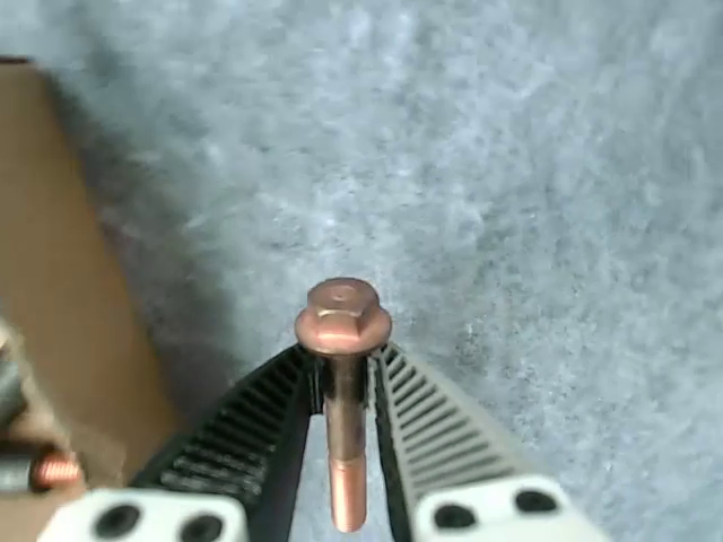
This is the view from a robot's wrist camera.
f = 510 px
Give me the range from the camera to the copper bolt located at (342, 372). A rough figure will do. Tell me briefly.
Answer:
Its depth is about 118 mm.
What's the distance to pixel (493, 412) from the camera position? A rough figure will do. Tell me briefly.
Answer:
Its depth is about 168 mm.
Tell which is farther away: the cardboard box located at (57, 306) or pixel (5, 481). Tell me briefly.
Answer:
That would be pixel (5, 481).
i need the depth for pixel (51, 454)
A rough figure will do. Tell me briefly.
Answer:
Roughly 176 mm.
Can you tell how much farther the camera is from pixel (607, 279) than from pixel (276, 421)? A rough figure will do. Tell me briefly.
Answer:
That's about 47 mm.
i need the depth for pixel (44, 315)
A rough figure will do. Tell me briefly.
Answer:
It's about 113 mm away.
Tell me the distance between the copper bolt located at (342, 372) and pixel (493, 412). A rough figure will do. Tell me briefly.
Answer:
Around 73 mm, point to point.
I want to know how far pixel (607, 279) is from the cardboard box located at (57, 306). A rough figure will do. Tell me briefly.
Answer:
143 mm
